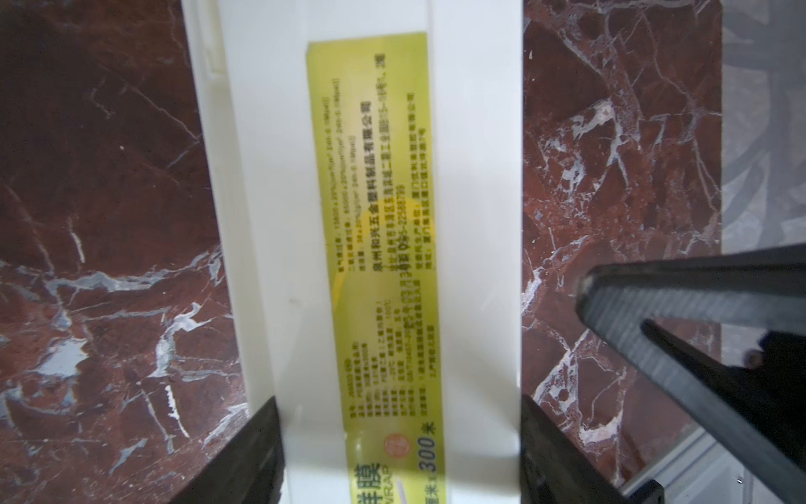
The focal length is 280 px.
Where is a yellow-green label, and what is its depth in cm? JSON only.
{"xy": [367, 76], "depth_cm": 6.8}
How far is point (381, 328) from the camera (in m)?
0.078
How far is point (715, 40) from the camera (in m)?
0.280
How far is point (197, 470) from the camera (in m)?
0.164
